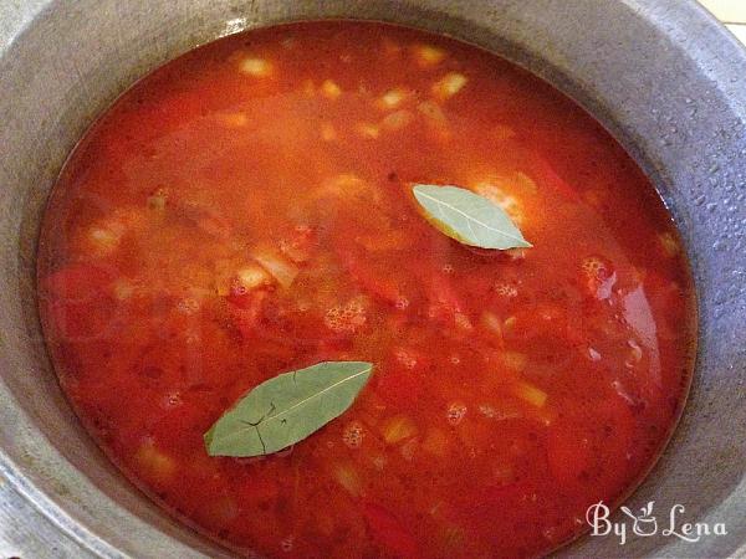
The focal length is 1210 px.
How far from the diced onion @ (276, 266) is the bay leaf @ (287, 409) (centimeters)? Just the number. 6.3
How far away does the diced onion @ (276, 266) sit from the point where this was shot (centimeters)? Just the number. 46.9
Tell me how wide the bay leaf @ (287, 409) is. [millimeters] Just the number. 25
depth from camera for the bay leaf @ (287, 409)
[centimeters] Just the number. 43.4
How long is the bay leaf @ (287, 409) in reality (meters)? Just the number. 0.066
